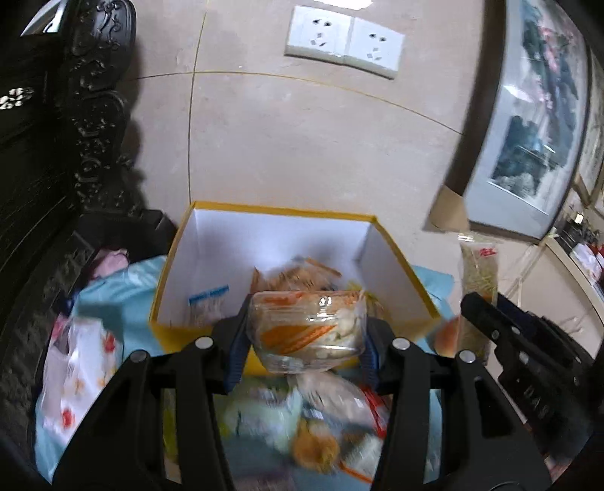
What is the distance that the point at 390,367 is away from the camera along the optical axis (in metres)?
0.067

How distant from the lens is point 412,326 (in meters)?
0.228

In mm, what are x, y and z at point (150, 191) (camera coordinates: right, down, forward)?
(-270, -89, 349)

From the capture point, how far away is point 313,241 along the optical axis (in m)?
0.420

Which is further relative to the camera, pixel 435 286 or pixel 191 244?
pixel 435 286

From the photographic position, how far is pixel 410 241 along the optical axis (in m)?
0.480

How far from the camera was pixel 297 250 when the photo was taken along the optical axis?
16.86 inches

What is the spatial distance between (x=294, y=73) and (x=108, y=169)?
0.302 meters

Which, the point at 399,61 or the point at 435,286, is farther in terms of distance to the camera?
the point at 435,286

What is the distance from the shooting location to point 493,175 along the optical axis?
0.354 m

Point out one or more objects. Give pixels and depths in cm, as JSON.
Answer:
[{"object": "blue cloth", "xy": [125, 295], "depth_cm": 29.0}, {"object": "blue-striped packet", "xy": [206, 302], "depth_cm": 31.7}, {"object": "tiled wall", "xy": [302, 151], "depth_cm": 34.4}]

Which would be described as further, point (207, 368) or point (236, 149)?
point (236, 149)

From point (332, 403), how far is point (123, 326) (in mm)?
304

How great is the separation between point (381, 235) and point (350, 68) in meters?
0.279

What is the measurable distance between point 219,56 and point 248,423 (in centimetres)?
46.5

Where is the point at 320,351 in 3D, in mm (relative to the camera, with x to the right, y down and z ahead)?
(8, 45, 86)

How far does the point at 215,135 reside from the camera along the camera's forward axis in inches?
12.31

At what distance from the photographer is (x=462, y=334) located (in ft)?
0.444
